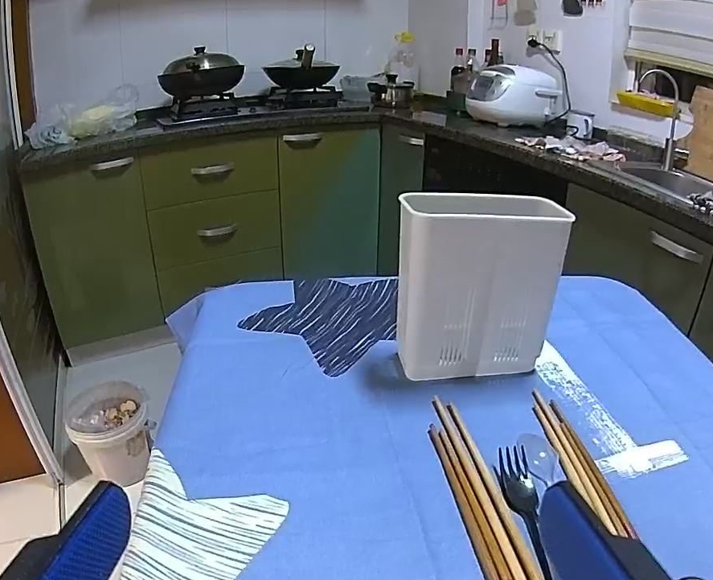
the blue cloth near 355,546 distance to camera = 0.3 m
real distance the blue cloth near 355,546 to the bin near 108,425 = 1.1 m
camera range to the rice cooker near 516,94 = 1.5 m
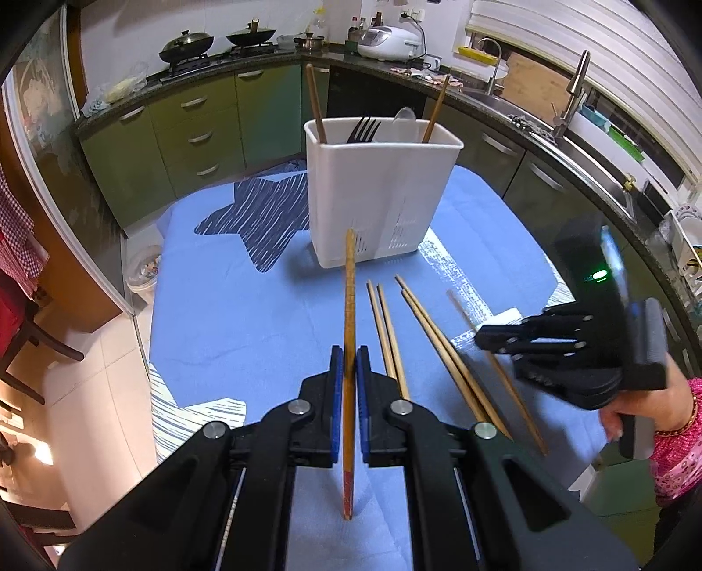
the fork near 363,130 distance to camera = 0.2 m
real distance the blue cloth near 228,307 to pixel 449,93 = 0.9 m
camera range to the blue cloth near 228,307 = 0.3 m
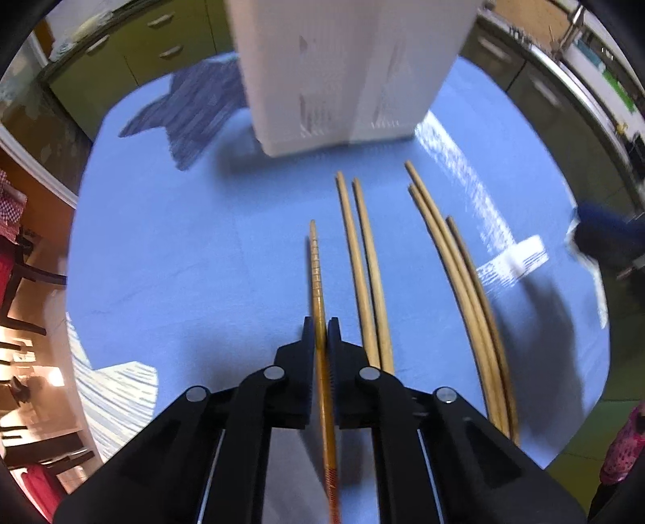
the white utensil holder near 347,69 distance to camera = 0.1 m
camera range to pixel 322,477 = 0.1 m
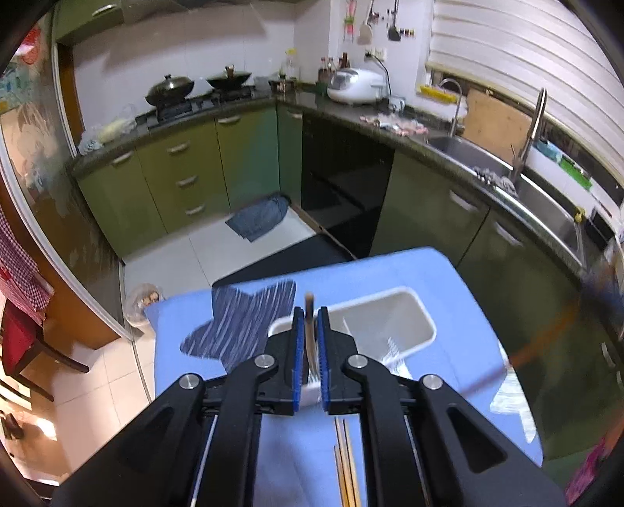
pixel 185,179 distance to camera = 1.2 m
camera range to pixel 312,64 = 1.4 m
